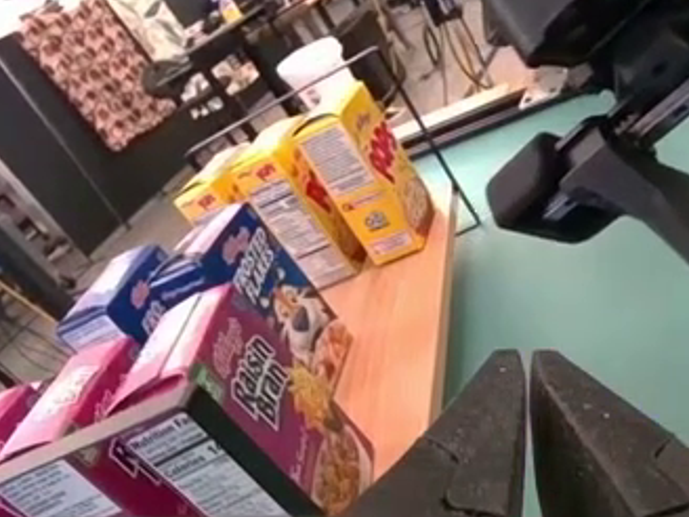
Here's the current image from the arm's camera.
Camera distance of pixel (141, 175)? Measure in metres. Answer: 5.926 m
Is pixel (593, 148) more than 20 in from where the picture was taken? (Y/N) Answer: N
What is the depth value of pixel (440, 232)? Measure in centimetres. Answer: 53.6 cm
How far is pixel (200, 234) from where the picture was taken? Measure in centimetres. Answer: 41.3 cm
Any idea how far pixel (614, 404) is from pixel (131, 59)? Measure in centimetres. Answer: 605.0 cm
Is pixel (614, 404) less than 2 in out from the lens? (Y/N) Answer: N
